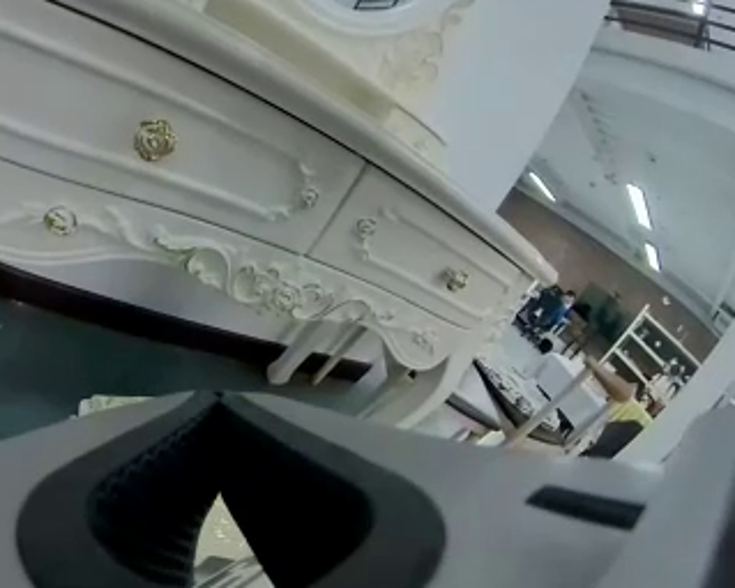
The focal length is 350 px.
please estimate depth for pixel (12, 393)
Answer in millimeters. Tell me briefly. The range from the camera to pixel (12, 393) is 465 mm.
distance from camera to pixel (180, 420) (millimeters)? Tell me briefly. Relative to the camera, pixel (180, 420) sits at a depth of 86 mm.
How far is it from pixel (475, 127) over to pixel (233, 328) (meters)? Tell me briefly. distance from pixel (475, 127) to pixel (233, 328) is roughly 0.858 m
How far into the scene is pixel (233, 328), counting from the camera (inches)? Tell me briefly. From the viewpoint of this photo, pixel (233, 328) is 38.5 in away.
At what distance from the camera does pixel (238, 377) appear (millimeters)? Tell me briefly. Pixel (238, 377) has a depth from the camera of 1012 mm.
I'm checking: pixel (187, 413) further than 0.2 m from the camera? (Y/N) N.
